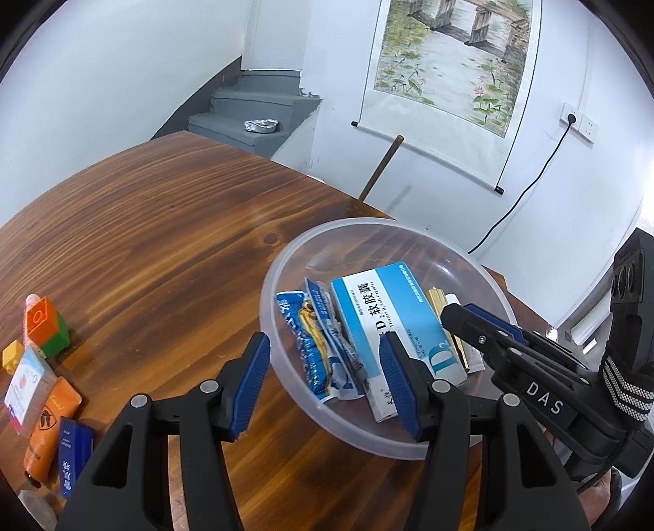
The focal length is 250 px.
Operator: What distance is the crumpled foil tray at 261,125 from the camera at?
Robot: Roughly 117.5 cm from the viewpoint.
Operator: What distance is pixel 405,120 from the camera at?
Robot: Roughly 98.7 cm from the viewpoint.
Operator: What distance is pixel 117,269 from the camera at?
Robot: Roughly 20.0 cm from the viewpoint.
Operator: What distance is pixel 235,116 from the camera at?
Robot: Roughly 144.1 cm from the viewpoint.
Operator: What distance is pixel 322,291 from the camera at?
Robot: Roughly 18.5 cm from the viewpoint.
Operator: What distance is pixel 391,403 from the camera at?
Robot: Roughly 13.0 cm from the viewpoint.
